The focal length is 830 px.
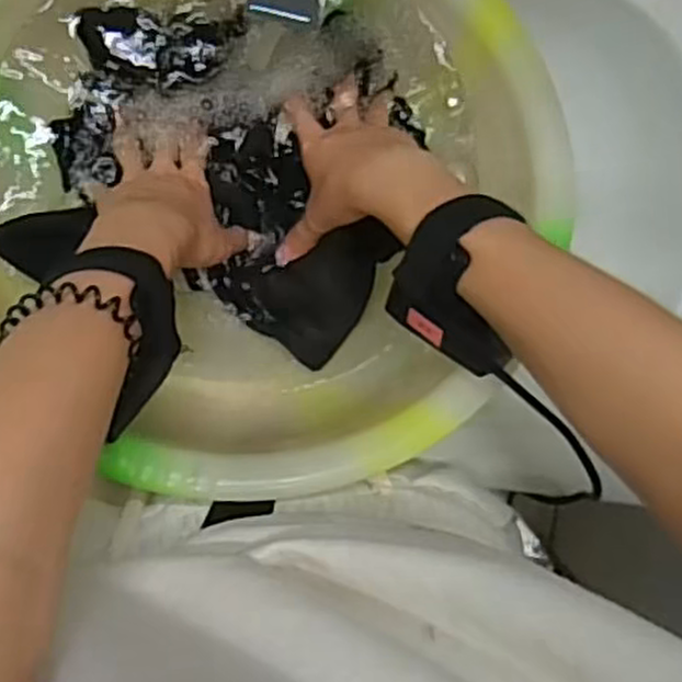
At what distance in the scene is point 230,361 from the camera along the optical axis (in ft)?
1.902

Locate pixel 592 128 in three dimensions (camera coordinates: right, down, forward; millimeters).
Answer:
(178, -153, 599)

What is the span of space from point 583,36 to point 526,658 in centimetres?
44.0

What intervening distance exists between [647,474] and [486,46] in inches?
11.80

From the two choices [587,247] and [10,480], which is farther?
[587,247]

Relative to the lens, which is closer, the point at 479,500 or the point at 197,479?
the point at 197,479

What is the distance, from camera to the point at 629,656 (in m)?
0.249

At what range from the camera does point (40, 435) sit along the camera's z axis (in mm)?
278

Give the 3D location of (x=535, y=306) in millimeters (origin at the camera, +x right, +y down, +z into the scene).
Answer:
(85, -17, 378)

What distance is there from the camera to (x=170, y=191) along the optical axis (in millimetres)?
490

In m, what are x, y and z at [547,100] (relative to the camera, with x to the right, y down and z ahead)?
(0.126, -0.148, 0.509)

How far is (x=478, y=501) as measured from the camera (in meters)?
0.512

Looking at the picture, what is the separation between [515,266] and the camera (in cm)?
38.8

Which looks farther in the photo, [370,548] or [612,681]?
[370,548]

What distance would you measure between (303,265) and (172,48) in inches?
6.62

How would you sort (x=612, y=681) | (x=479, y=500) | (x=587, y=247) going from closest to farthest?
(x=612, y=681)
(x=479, y=500)
(x=587, y=247)

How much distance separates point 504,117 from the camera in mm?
530

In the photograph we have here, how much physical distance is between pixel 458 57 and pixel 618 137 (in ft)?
0.459

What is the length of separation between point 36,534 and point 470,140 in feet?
1.303

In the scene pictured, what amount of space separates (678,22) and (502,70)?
139 millimetres

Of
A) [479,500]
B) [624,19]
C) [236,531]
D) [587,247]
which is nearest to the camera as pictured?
[236,531]

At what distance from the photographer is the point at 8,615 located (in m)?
0.248

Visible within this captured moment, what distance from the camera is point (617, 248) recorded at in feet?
2.063
